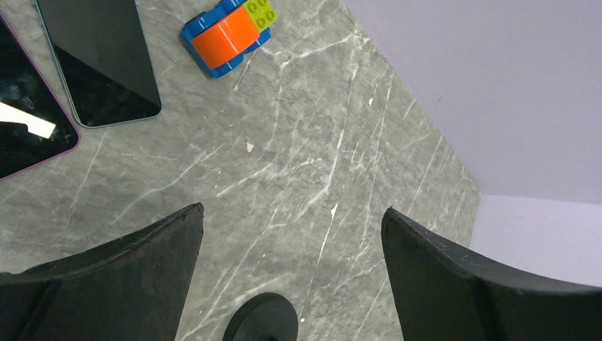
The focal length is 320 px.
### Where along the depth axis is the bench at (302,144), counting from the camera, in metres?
I'd say 0.433 m.

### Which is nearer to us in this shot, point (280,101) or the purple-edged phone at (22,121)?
The purple-edged phone at (22,121) is closer.

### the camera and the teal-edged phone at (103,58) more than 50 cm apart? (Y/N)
N

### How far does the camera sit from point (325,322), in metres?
About 0.482 m from the camera.

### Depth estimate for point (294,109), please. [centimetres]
That's 42.1 cm.

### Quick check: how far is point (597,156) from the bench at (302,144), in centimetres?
Roughly 61.6 cm in a straight line.

